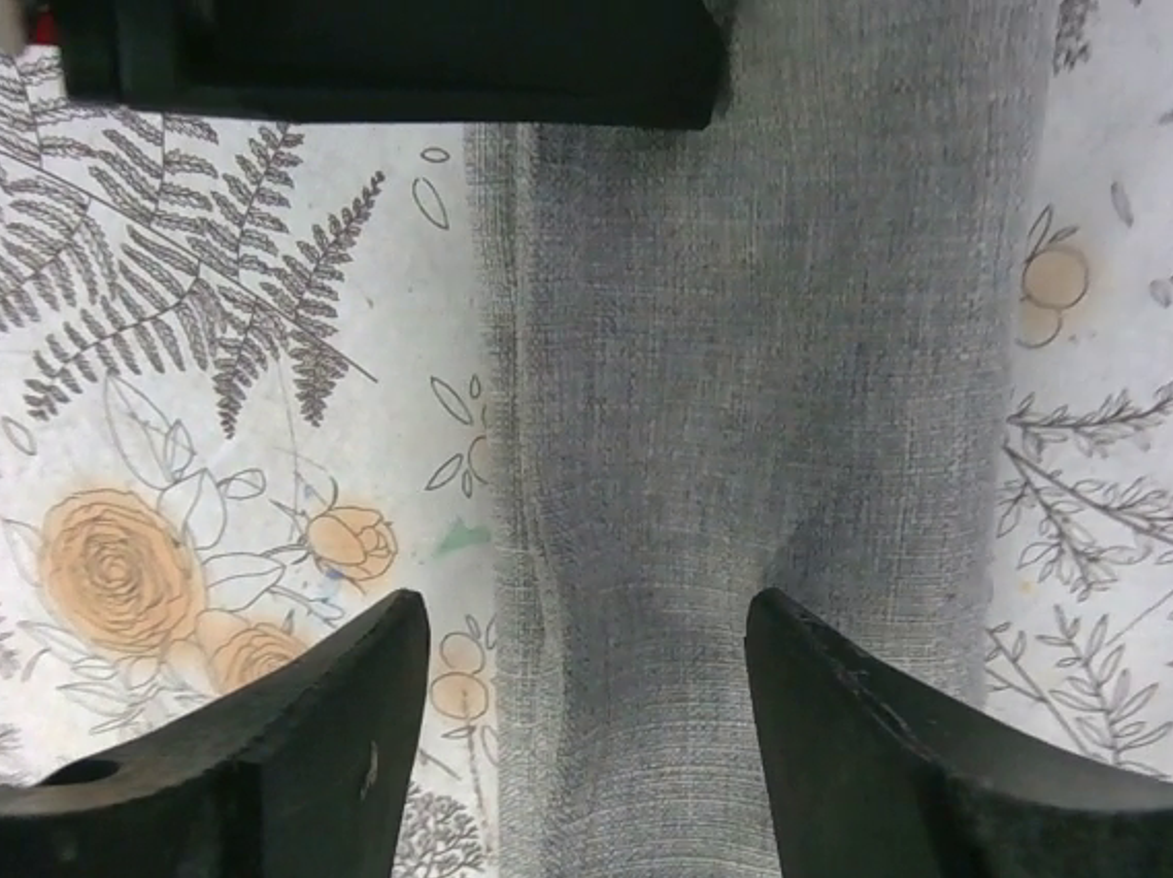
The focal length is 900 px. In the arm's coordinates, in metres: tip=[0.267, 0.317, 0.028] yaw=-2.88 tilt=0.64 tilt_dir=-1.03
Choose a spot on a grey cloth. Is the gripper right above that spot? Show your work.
Grey cloth: at (753, 289)
Spot straight below the gripper: (598, 585)
Offset right in the picture ≈ 0.025 m
Offset up in the picture ≈ 0.052 m
Picture right, in the arm's axes = (cos(yaw), sin(yaw)) = (cos(-2.88), sin(-2.88)) = (-0.966, -0.259)
Picture up, in the arm's axes = (-sin(yaw), cos(yaw)) = (0.259, -0.966)
Move = offset right × picture right + offset up × picture up = 0.025 × (-0.966, -0.259) + 0.052 × (0.259, -0.966) = (-0.011, -0.057) m
Goal = tip + move = (0.267, 0.317) + (-0.011, -0.057) = (0.256, 0.260) m
Length of the move = √((-0.011)² + (-0.057)²) = 0.058 m
Lined up (within 0.02 m)? 0.058 ≥ 0.02, so no
